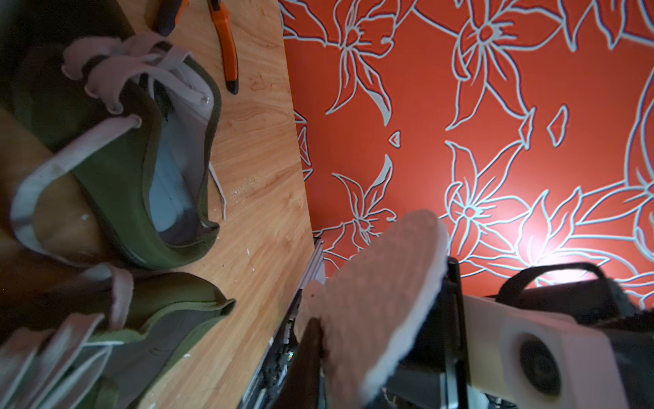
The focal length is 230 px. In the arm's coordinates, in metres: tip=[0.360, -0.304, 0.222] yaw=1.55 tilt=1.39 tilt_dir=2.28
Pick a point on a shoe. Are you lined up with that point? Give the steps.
Shoe: pixel (92, 343)
Where the gripper would land, going straight down: (115, 313)
Error right in the image ≈ -0.013 m
Error up in the image ≈ -0.009 m
Image right, in the arm's axes = (cos(yaw), sin(yaw)) = (cos(1.55), sin(1.55)) = (0.021, 1.000)
Image up, in the arm's axes = (-sin(yaw), cos(yaw)) = (-1.000, 0.021)
Move = error right × image right + error up × image up = -0.013 × (0.021, 1.000) + (-0.009) × (-1.000, 0.021) = (0.009, -0.013) m
New position = tip + move = (0.360, -0.304) + (0.009, -0.013) = (0.369, -0.317) m
Distance to move = √(0.009² + (-0.013)²) = 0.016 m
Lined up (within 0.02 m)? 0.016 < 0.02, so yes
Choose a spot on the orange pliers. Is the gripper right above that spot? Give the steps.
Orange pliers: pixel (171, 14)
Where the gripper would land, going straight down: (115, 313)
Error right in the image ≈ 0.039 m
Error up in the image ≈ 0.257 m
Image right, in the arm's axes = (cos(yaw), sin(yaw)) = (cos(1.55), sin(1.55)) = (0.021, 1.000)
Image up, in the arm's axes = (-sin(yaw), cos(yaw)) = (-1.000, 0.021)
Move = error right × image right + error up × image up = 0.039 × (0.021, 1.000) + 0.257 × (-1.000, 0.021) = (-0.256, 0.044) m
New position = tip + move = (0.360, -0.304) + (-0.256, 0.044) = (0.104, -0.260) m
Distance to move = √((-0.256)² + 0.044²) = 0.260 m
Lined up (within 0.02 m)? 0.260 ≥ 0.02, so no
